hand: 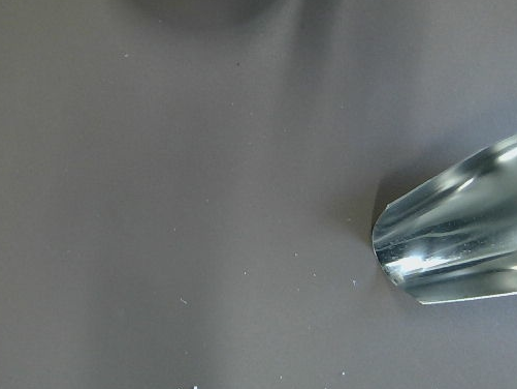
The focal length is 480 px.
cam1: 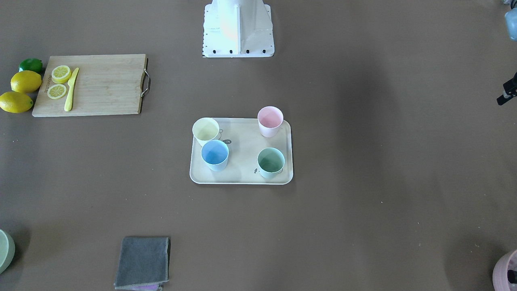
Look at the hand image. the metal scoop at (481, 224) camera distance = 306 mm
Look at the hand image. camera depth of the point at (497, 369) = 334 mm
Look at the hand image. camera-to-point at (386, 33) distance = 332 mm
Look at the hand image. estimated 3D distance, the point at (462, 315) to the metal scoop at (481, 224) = 69 mm
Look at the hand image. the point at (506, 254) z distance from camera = 306 mm
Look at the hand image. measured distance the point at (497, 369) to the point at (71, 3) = 387 mm
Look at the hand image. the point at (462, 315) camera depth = 333 mm
